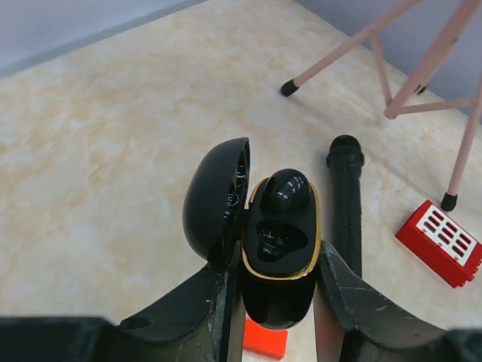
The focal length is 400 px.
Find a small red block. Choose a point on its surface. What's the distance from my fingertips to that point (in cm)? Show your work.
Where the fingertips would meet: at (278, 250), depth: about 14.9 cm
Small red block: at (439, 240), depth: about 48.9 cm
Ahead = object depth - fingertip depth = 48.9 - 14.9 = 34.0 cm
Right of the fingertips: about 19.8 cm
Down from the fingertips: about 3.2 cm
Straight-line distance = sqrt(ahead^2 + right^2 + down^2) = sqrt(34.0^2 + 19.8^2 + 3.2^2) = 39.5 cm
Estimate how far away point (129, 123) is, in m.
0.482
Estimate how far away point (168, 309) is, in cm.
8.1
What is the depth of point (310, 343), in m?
0.392
